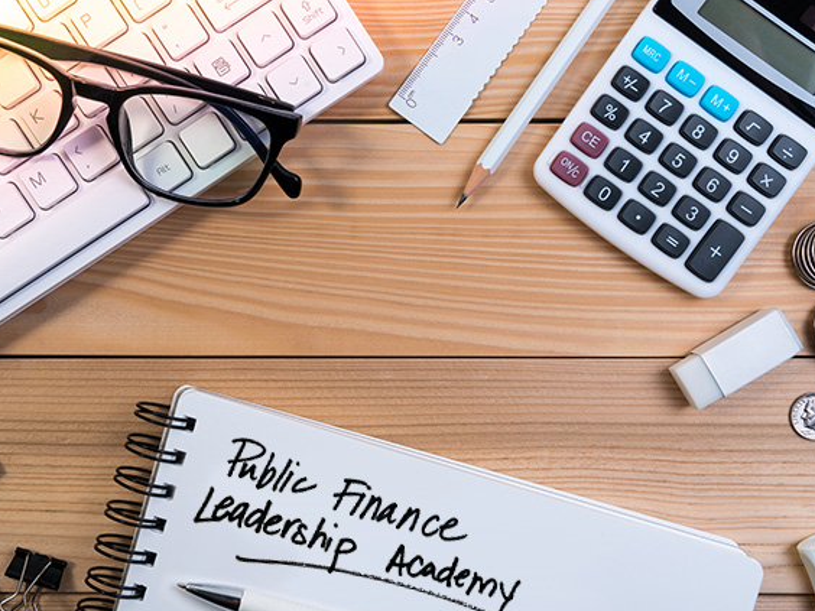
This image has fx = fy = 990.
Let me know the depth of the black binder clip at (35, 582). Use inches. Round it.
15 inches
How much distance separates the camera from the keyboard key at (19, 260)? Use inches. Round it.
13 inches
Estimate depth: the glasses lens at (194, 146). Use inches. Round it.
14 inches
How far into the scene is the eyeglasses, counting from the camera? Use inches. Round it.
14 inches
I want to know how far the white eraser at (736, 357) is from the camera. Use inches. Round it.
15 inches
